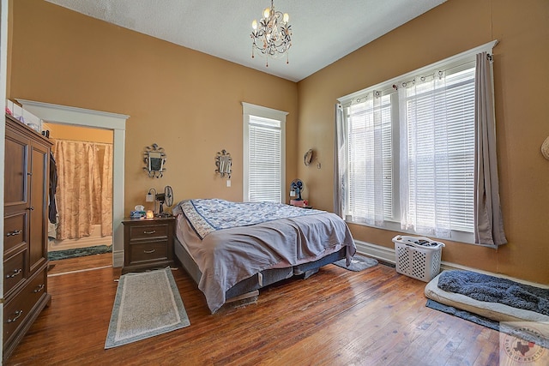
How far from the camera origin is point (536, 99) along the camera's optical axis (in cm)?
237

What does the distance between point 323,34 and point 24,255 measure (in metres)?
4.36

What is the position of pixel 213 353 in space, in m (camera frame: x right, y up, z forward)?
(-0.44, -1.23, 1.67)

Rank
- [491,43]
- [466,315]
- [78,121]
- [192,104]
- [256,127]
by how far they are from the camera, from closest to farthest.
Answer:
[466,315] → [491,43] → [78,121] → [192,104] → [256,127]

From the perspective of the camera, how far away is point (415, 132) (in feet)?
10.6

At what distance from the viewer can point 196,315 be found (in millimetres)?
2127

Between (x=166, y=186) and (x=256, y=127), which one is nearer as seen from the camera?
(x=166, y=186)

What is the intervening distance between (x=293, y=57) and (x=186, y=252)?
3796 millimetres

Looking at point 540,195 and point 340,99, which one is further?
point 340,99

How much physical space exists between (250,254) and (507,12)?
3.78m

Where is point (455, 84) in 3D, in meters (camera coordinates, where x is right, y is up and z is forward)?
(2.25, 1.22, 2.88)

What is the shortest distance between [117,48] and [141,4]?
786 millimetres

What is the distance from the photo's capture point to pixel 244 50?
13.4 ft

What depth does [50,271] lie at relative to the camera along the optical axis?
3.12 metres

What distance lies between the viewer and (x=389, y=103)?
3.58 m

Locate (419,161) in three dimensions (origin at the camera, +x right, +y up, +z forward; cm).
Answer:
(199, 29, 318)

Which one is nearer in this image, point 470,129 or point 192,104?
point 470,129

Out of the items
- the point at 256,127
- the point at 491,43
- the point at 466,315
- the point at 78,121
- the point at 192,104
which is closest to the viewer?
the point at 466,315

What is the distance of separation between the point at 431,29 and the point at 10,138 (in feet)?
14.9

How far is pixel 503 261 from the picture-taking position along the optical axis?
254 cm

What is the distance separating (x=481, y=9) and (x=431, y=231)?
2.72 meters

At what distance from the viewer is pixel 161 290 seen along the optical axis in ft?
8.50

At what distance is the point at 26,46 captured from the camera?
289 cm
